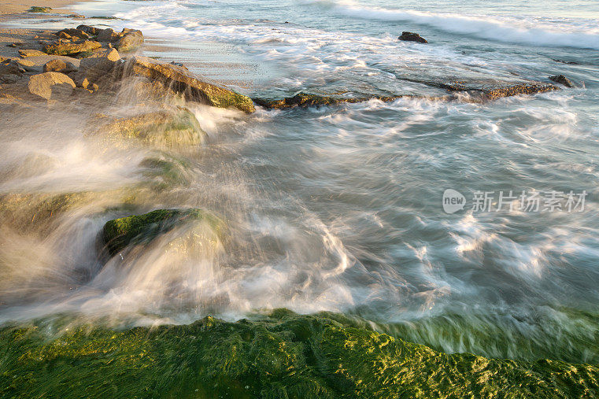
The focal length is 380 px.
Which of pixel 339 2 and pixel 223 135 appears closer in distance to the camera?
pixel 223 135

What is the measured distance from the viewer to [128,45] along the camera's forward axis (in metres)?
11.2

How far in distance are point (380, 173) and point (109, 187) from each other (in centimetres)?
341

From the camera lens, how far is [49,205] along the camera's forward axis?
358 cm

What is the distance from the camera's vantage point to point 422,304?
9.83 feet

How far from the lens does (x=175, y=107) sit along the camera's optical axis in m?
5.81

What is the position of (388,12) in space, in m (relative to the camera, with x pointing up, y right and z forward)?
(12.31, 5.85, 24.81)

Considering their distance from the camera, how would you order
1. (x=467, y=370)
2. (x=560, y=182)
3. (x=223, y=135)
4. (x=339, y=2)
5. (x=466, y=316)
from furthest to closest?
(x=339, y=2) → (x=223, y=135) → (x=560, y=182) → (x=466, y=316) → (x=467, y=370)

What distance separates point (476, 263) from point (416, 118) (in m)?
4.17

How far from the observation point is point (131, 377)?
5.94ft

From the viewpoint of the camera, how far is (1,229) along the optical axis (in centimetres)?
333

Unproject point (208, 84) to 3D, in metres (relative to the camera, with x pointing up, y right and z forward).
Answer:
(2.02, -1.59, 6.64)

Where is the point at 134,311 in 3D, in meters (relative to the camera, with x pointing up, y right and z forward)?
(-0.76, -1.12, 2.57)

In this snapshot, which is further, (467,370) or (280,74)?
(280,74)

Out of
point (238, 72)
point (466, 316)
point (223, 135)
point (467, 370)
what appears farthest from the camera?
point (238, 72)

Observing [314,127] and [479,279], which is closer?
[479,279]

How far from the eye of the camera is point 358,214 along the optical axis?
14.3 ft

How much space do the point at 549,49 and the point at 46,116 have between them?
16.2 metres

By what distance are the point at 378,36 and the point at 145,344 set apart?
53.5ft

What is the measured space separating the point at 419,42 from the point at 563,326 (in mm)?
13907

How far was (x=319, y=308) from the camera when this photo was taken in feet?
9.45

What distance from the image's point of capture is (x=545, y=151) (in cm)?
592

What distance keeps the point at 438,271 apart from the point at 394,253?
17.4 inches
